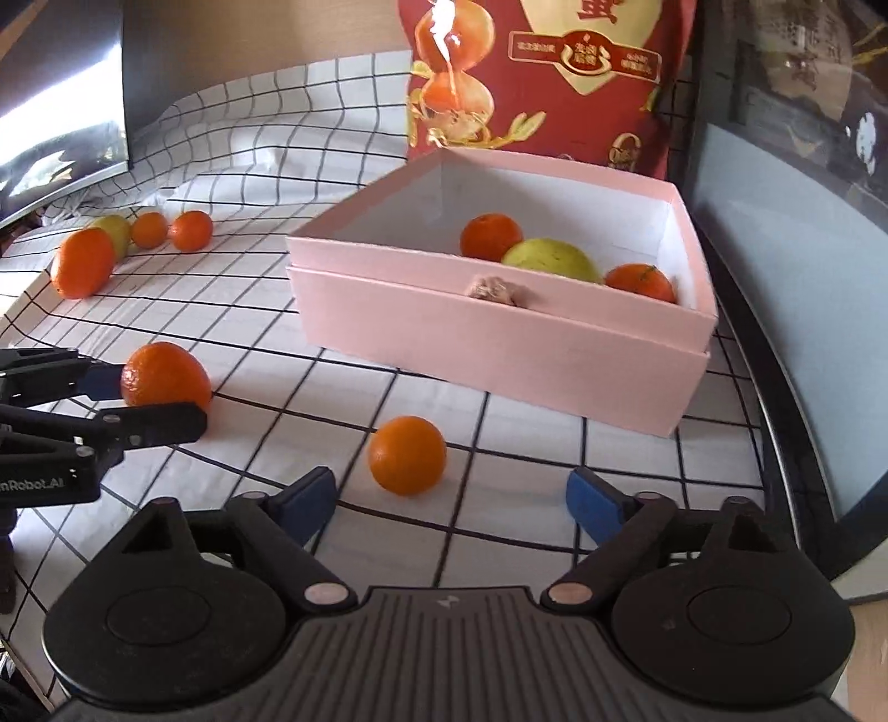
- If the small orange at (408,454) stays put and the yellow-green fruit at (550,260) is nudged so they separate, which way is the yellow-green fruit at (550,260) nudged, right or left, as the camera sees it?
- Right.
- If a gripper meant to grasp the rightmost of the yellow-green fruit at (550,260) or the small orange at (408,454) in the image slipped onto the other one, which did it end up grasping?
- The small orange.
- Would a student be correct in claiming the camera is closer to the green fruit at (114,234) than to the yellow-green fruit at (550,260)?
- No.
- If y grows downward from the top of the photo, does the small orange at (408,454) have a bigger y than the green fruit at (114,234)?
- Yes.
